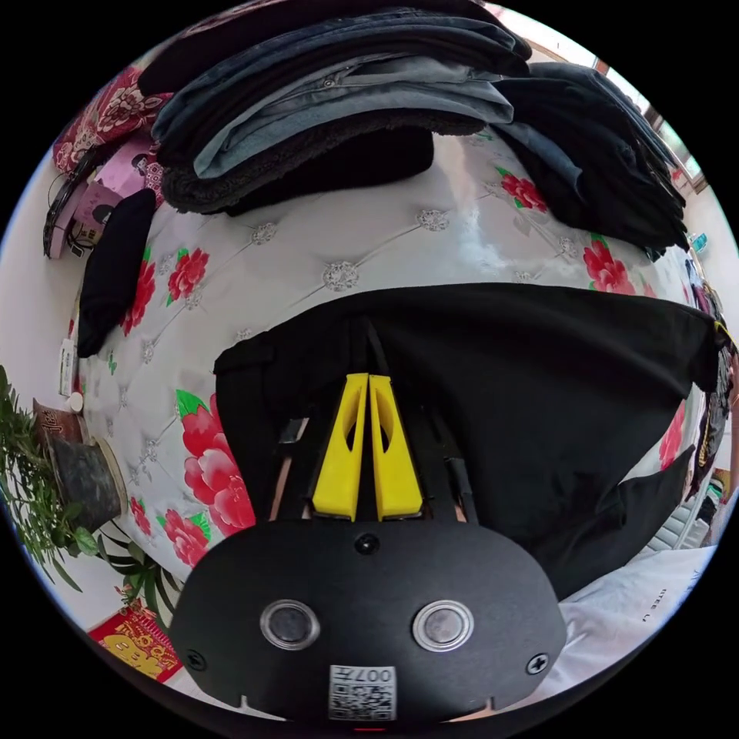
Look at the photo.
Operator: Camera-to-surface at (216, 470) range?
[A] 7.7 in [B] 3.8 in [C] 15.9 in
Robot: A
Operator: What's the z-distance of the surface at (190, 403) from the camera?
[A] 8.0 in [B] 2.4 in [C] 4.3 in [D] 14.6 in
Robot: A
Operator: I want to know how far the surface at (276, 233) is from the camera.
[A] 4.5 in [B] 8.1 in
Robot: B
